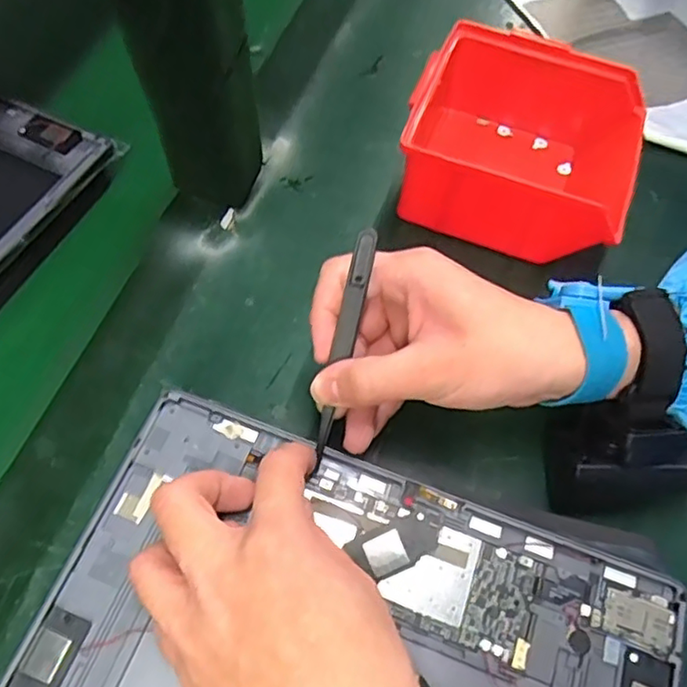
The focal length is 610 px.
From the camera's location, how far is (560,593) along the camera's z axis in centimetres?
27.0

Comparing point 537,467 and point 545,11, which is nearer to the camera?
point 537,467

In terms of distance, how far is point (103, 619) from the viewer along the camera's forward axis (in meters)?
0.258

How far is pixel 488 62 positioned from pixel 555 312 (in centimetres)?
21.1

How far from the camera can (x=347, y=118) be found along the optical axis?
0.435 meters

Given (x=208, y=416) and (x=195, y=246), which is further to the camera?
(x=195, y=246)

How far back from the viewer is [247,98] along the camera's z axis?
13.58 inches

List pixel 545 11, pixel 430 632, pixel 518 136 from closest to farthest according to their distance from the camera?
pixel 430 632, pixel 518 136, pixel 545 11

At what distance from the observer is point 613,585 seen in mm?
272

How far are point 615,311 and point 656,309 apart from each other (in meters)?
0.017

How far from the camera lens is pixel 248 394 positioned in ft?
1.099

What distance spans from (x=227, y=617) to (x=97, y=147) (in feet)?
1.003

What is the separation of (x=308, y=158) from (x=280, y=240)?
0.237 ft

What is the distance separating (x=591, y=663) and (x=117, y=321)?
0.291 m

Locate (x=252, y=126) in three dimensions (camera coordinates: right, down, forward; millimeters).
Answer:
(-54, -129, 365)

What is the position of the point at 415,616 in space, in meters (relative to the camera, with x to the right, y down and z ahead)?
(0.031, 0.117, 0.263)

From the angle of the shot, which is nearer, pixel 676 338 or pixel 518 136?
pixel 676 338

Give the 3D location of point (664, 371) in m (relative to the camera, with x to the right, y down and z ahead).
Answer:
(0.143, 0.012, 0.273)

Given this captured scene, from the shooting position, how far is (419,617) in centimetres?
26.3

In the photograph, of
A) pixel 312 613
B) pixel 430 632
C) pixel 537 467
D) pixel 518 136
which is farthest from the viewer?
pixel 518 136

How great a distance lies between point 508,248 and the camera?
14.94 inches

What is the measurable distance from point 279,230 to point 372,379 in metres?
0.158

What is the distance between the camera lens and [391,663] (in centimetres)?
19.2
